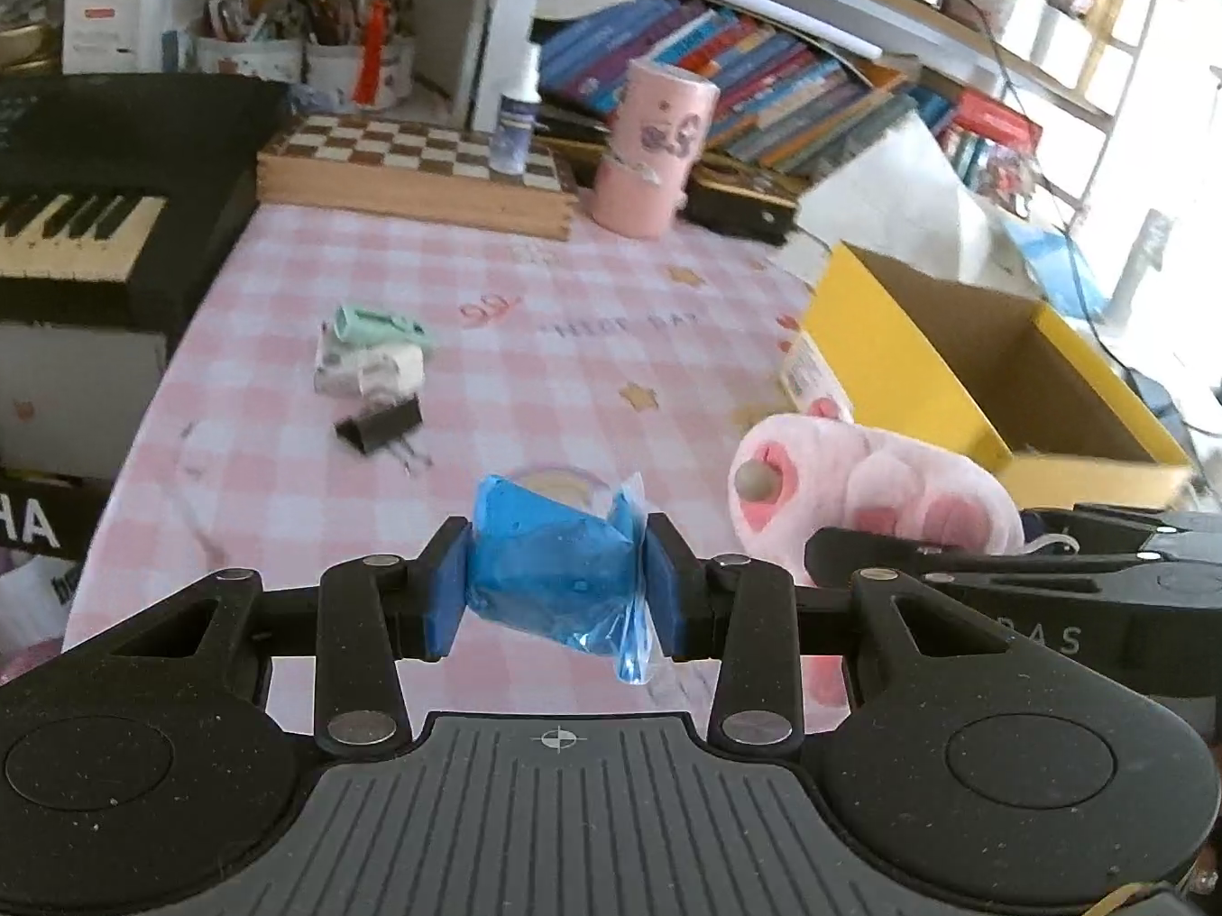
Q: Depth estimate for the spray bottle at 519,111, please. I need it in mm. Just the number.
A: 533
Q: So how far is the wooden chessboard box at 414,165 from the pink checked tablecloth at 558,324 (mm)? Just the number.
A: 198
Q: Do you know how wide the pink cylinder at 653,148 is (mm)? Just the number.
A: 83
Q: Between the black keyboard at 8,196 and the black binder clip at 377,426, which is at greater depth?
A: black keyboard
